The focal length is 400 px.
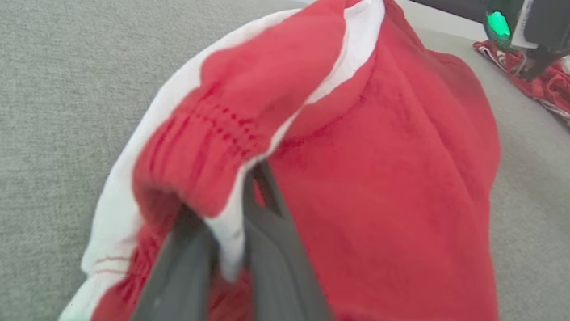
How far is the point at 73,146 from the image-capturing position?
136 millimetres

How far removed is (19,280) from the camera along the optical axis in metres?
0.100

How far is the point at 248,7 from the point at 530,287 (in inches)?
10.36

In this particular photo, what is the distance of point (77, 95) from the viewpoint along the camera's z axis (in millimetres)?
153

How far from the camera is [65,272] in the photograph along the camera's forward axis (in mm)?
108

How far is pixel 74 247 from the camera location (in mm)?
114

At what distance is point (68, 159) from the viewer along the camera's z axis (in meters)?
0.131

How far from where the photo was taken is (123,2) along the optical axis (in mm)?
225

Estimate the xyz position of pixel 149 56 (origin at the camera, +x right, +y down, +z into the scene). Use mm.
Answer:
(-70, -55, 195)

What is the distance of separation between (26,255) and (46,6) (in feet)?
0.470

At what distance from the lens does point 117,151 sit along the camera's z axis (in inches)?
5.71

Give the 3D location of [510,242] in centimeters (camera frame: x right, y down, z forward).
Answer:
(13.6, 4.9, 25.6)

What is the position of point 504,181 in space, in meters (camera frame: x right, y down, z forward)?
(0.161, 0.015, 0.311)

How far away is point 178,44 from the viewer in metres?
0.217
